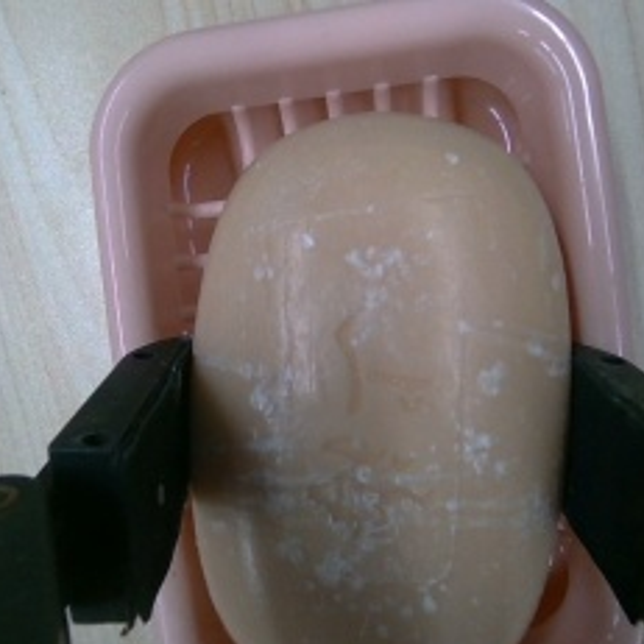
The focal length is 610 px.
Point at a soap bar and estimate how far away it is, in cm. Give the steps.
Pixel: (380, 327)
Edge pixels: (193, 391), (567, 391)
Size in the image = 567 − 193 = 374 px
Actual size ≈ 4.7 cm
Distance = focal length × actual size / size in the image = 610 × 4.7 / 374 = 7.7 cm
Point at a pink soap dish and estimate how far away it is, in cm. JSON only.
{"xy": [480, 62], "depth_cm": 9.8}
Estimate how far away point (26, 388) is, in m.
0.139
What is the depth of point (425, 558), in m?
0.071
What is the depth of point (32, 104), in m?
0.136
